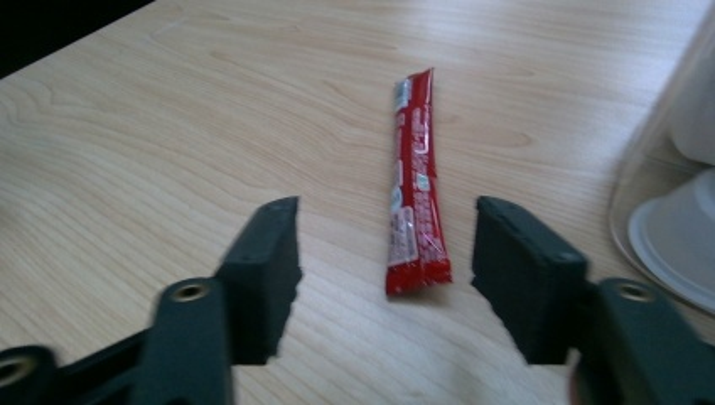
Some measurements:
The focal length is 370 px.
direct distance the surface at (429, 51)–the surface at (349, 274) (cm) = 18.4
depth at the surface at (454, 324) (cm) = 13.7
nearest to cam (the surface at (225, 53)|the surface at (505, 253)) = surface at (505, 253)
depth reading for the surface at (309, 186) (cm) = 19.3
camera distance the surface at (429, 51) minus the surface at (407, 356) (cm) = 13.1
